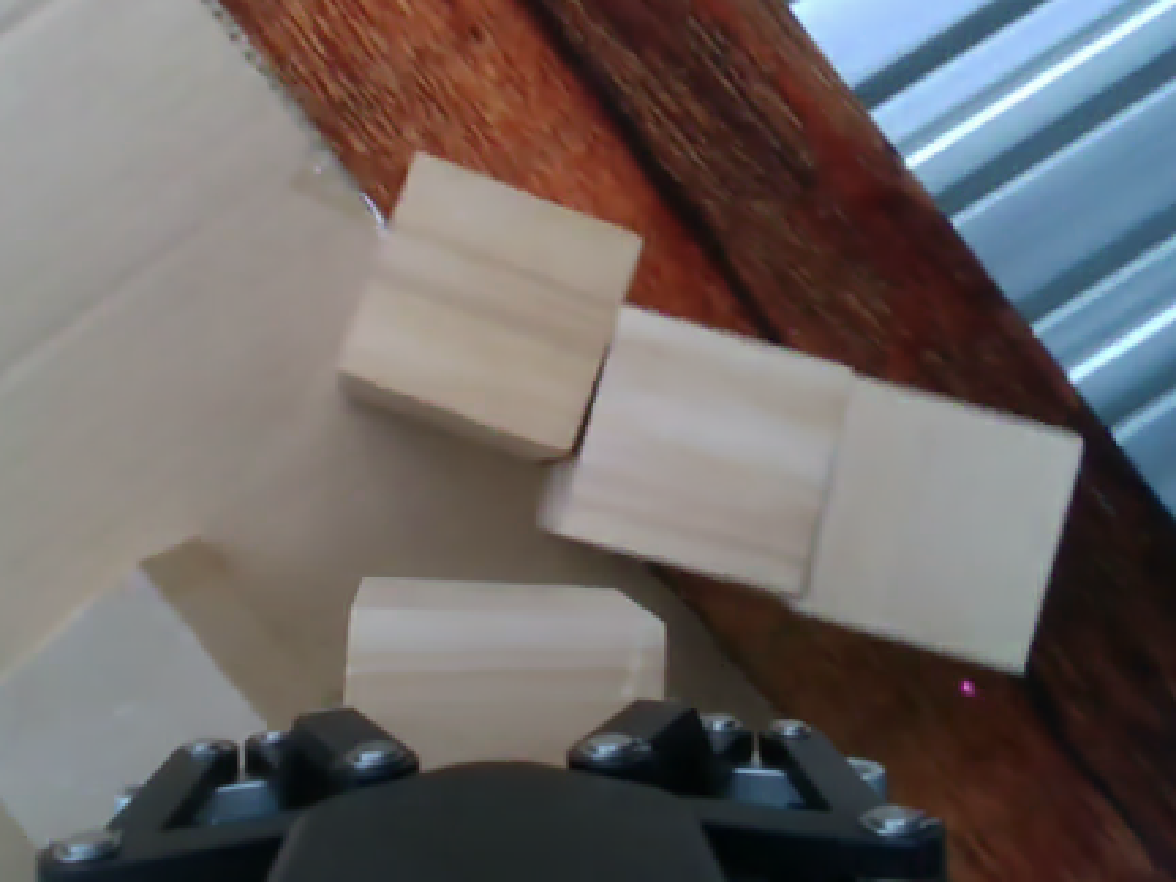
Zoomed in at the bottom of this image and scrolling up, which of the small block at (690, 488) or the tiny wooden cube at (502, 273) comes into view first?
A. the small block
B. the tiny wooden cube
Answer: A.
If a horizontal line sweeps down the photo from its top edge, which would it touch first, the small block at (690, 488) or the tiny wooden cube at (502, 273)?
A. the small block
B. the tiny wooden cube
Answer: B.
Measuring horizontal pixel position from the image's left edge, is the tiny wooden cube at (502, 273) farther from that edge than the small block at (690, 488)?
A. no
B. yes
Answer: A.
